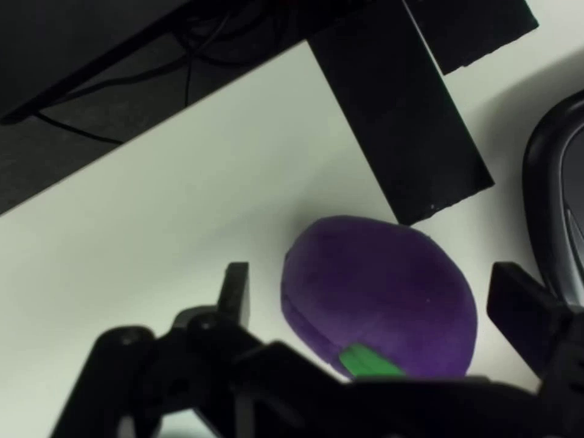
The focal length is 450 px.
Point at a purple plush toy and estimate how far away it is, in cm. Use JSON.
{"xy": [379, 292], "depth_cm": 16.9}
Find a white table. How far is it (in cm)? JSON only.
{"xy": [182, 207], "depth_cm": 22.8}
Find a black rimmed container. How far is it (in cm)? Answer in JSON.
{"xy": [544, 183], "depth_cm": 19.2}
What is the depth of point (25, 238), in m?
0.233
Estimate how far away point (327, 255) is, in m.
0.180
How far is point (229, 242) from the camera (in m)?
0.229
